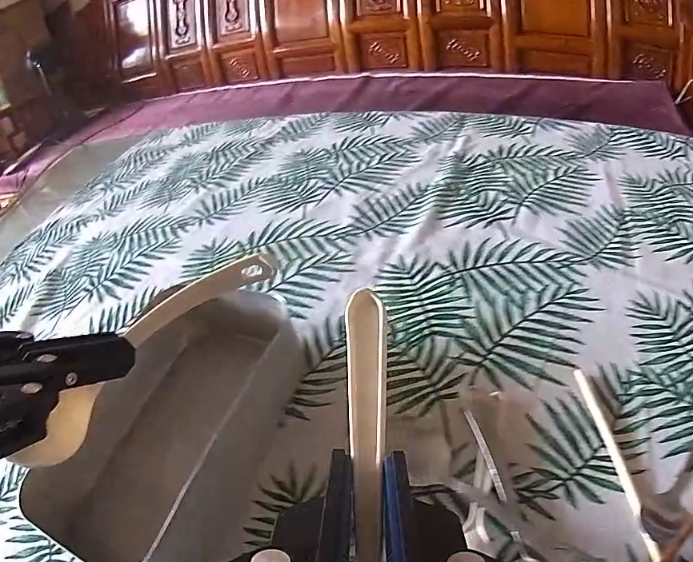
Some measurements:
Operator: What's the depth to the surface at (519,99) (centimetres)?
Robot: Its depth is about 98 centimetres.
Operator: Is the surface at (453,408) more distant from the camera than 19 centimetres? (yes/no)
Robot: yes
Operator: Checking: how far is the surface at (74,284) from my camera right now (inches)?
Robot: Depth: 20 inches.
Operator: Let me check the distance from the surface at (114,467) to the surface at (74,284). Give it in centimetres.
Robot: About 29 centimetres apart.
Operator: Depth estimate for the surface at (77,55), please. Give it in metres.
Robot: Approximately 1.71 metres.
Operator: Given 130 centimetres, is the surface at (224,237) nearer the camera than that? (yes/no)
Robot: yes
